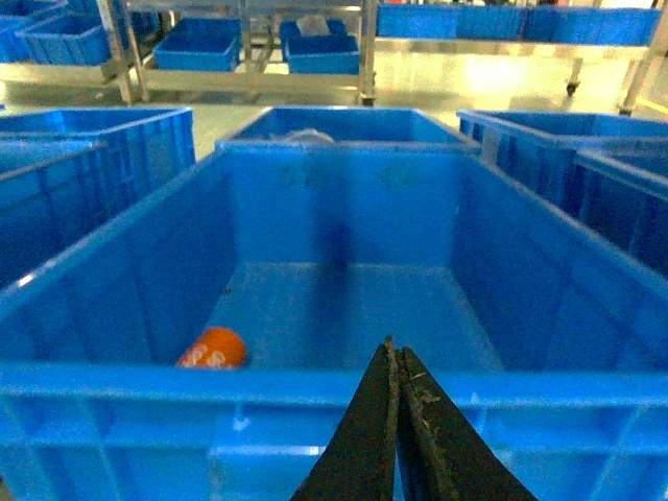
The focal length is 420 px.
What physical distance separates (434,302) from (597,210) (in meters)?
0.230

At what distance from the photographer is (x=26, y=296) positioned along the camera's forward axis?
0.189 meters

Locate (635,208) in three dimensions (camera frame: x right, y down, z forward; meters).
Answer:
(0.314, -0.054, 0.441)

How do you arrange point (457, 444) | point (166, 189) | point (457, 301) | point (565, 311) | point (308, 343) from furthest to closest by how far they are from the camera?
point (457, 301) → point (308, 343) → point (166, 189) → point (565, 311) → point (457, 444)

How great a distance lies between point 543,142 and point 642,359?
1.434 feet

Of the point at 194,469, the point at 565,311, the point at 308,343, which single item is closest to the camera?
the point at 194,469

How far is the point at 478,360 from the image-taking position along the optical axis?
1.332 ft

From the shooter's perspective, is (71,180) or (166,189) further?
(71,180)

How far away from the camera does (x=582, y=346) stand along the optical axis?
0.261 m

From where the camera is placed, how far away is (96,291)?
0.239 m

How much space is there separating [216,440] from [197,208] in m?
0.308

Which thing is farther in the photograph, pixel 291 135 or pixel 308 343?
pixel 291 135

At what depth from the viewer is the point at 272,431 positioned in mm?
143

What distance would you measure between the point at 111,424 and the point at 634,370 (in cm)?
24.4

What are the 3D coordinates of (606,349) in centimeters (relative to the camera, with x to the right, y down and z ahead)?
(15.3, 5.2, 23.8)

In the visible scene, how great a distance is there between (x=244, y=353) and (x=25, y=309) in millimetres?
210

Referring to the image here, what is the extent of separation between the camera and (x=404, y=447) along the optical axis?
8.2 centimetres

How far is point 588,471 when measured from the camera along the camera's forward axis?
16.2 centimetres

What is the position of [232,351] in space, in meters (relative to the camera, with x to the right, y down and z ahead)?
(-0.094, 0.080, 0.361)

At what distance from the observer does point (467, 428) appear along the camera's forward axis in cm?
7.3

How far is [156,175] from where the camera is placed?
75.8 centimetres

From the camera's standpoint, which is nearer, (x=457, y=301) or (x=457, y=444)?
(x=457, y=444)

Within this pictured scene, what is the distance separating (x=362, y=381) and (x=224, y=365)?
0.952 ft
